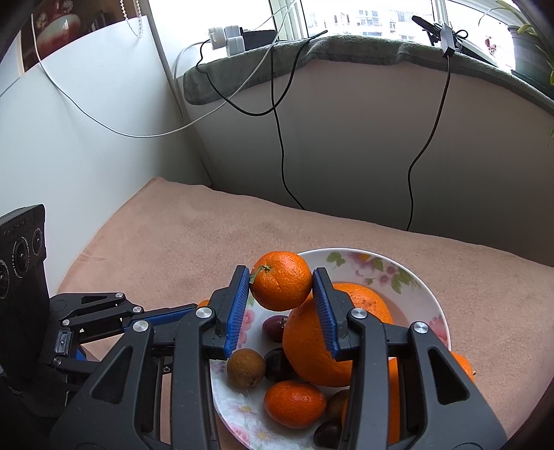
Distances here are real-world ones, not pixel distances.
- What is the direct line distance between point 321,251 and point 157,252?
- 8.8 in
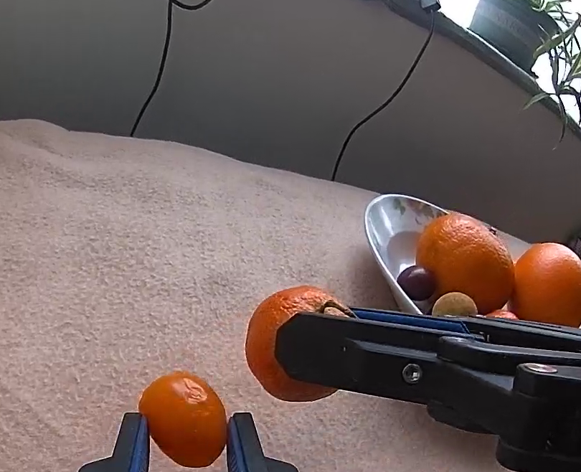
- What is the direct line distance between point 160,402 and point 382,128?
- 19.0 in
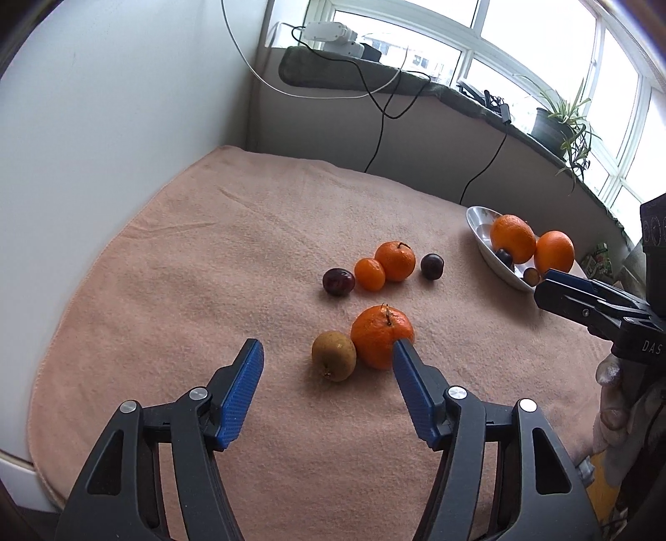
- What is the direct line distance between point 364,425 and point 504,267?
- 8.7 in
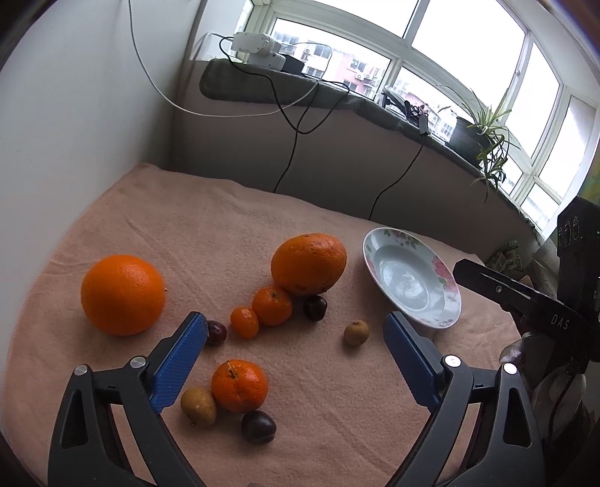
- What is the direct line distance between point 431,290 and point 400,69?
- 48.4 in
